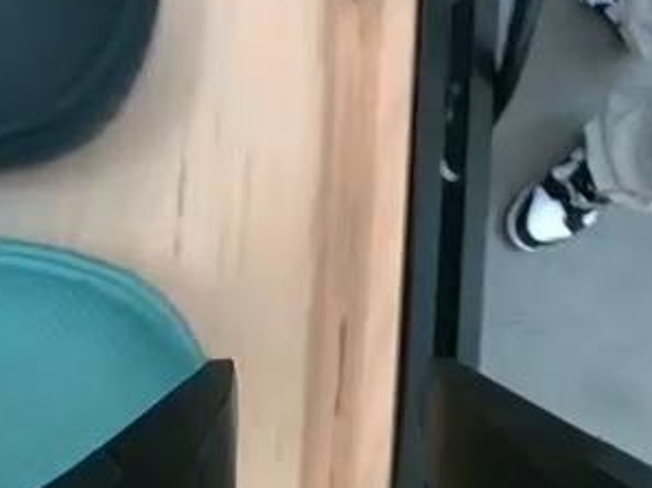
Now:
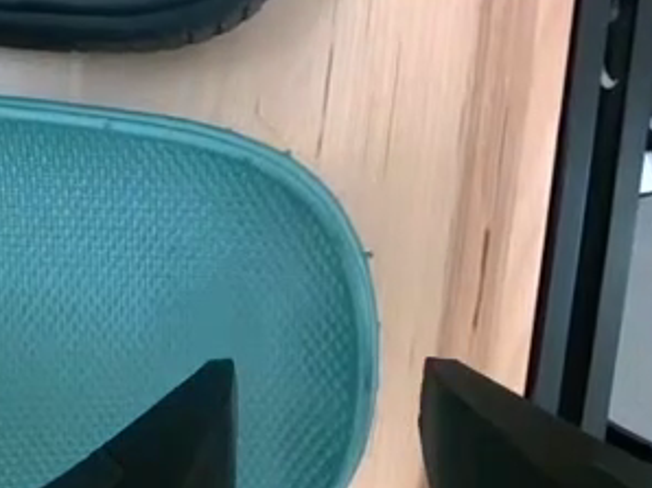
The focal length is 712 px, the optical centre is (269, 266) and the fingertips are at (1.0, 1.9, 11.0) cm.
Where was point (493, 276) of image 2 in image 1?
[352, 364]
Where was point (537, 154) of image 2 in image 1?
[386, 247]
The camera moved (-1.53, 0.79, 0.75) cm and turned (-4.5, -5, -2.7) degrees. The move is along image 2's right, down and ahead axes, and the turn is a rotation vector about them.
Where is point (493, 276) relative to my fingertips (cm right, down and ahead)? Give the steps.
Match in image 1: (352, 364)
Lens distortion: small
With the camera's turn undone = (352, 364) rotated by (4.5, 5, 2.7) degrees = (411, 314)
Parallax in x = 411 - 493 = -82 px
Pixels from centre = 411 - 269 = 142 px
Depth = (focal length * move right - pixels from centre * move ahead) / parallax = (712 * (-1.53) - 142 * 0.75) / (-82) = (-1089.36 - 106.5) / (-82) = -1195.86 / (-82) = 14.6 cm
Right of the camera = (x - centre x) * depth / focal length = (493 - 269) * 14.6 / 712 = 4.6 cm
Down from the camera = (y - centre y) * depth / focal length = (276 - 266) * 14.6 / 712 = 0.2 cm
From the fingertips = (right, down, depth) - fingertips = (4.6, 0.2, 14.6) - (1.0, 1.9, 11.0) = (3.6, -1.7, 3.6) cm
Between the fingers? no
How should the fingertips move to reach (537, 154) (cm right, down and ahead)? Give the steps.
Match in image 1: (386, 247)
Lens distortion: small
With the camera's turn undone = (386, 247) rotated by (4.5, 5, 2.7) degrees = (454, 197)
Parallax in x = 454 - 537 = -83 px
Pixels from centre = 454 - 269 = 185 px
Depth = (focal length * move right - pixels from centre * move ahead) / parallax = (712 * (-1.53) - 185 * 0.75) / (-83) = (-1089.36 - 138.75) / (-83) = -1228.11 / (-83) = 14.8 cm
Right of the camera = (x - centre x) * depth / focal length = (537 - 269) * 14.8 / 712 = 5.6 cm
Down from the camera = (y - centre y) * depth / focal length = (154 - 266) * 14.8 / 712 = -2.3 cm
From the fingertips = (right, down, depth) - fingertips = (5.6, -2.3, 14.8) - (1.0, 1.9, 11.0) = (4.6, -4.2, 3.8) cm
Between the fingers? no
